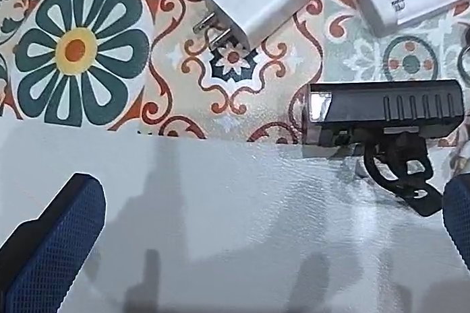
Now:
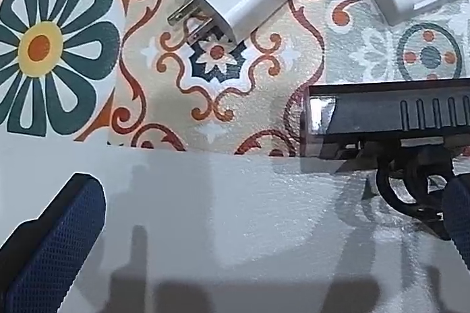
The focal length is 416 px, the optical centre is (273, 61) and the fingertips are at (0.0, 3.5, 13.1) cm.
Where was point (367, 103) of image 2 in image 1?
[357, 98]
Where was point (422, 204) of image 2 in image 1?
[402, 181]
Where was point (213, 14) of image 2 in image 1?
[231, 25]
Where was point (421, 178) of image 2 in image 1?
[401, 161]
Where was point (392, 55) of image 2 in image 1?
[378, 62]
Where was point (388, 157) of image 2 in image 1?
[373, 142]
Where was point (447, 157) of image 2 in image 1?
[421, 143]
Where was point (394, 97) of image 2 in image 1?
[379, 93]
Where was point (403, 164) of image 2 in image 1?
[385, 148]
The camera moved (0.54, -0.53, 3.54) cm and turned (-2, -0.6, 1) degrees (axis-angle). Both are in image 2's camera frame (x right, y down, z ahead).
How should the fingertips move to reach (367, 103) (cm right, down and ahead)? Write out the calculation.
Match in image 1: (357, 98)
Lens distortion: small
Without the rotation = (357, 98) rotated by (2, 0.6, -1) degrees = (362, 82)
Shift in y = 82 - 103 = -21 px
Pixels from centre = 82 - 61 = 21 px
Depth = (focal length * move down - pixels from centre * move ahead) / shift = (416 * (-0.53) - 21 * 3.54) / (-21) = (-220.48 - 74.34) / (-21) = -294.82 / (-21) = 14.0 cm
Right of the camera = (x - centre x) * depth / focal length = (367 - 273) * 14.0 / 416 = 3.2 cm
Down from the camera = (y - centre y) * depth / focal length = (103 - 61) * 14.0 / 416 = 1.4 cm
From the fingertips = (right, down, depth) - fingertips = (3.2, 1.4, 14.0) - (0.0, 3.5, 13.1) = (3.2, -2.1, 0.9) cm
Would closing now pinch that exact spot? maybe
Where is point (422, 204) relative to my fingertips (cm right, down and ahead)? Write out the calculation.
Match in image 1: (402, 181)
Lens distortion: noticeable, but triangulation still works here
Without the rotation = (402, 181) rotated by (2, 0.6, -1) degrees = (408, 164)
Shift in y = 164 - 204 = -40 px
Pixels from centre = 164 - 61 = 103 px
Depth = (focal length * move down - pixels from centre * move ahead) / shift = (416 * (-0.53) - 103 * 3.54) / (-40) = (-220.48 - 364.62) / (-40) = -585.1 / (-40) = 14.6 cm
Right of the camera: about 5.7 cm
Down from the camera: about 5.5 cm
From the fingertips = (right, down, depth) - fingertips = (5.7, 5.5, 14.6) - (0.0, 3.5, 13.1) = (5.7, 2.0, 1.5) cm
Would closing now pinch that exact spot? no
